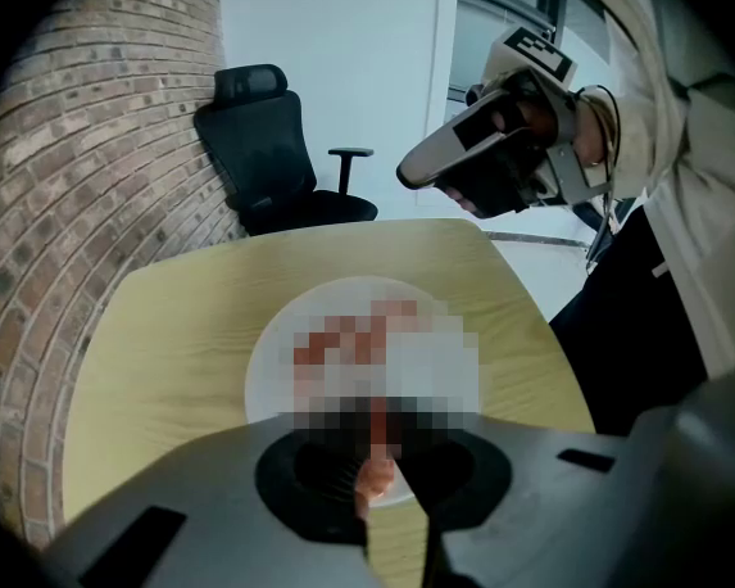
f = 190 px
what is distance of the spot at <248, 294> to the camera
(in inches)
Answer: about 6.8 in
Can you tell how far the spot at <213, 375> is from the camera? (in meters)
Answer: about 0.124 m
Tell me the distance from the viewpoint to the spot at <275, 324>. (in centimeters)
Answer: about 14.0 cm
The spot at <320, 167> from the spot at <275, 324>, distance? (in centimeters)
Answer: about 124.6 cm
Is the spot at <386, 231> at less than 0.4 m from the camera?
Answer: yep
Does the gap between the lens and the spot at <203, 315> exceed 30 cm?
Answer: nope
